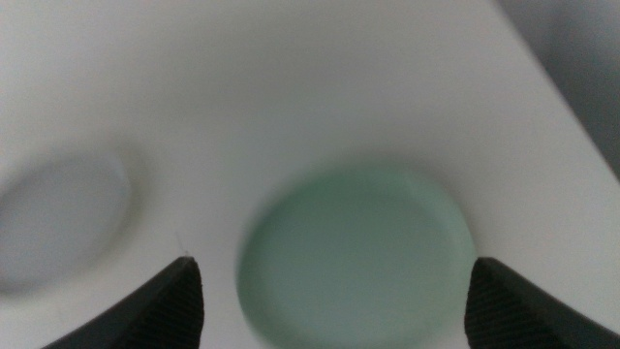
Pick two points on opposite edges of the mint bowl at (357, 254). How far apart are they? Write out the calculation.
Physical span ≈ 19.2 cm
Edges: (239, 255), (476, 255)
Apparent span = 476 - 239 = 237 px
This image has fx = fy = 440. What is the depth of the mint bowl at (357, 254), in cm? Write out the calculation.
Distance from the camera = focal length * physical span / apparent span = 440 * 19.2 / 237 = 35.6 cm
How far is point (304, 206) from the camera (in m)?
0.398
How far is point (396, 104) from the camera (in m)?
0.451
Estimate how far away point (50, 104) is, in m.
0.607
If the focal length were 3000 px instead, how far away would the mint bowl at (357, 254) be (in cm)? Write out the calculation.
Distance from the camera = focal length * physical span / apparent span = 3000 * 19.2 / 237 = 243.0 cm
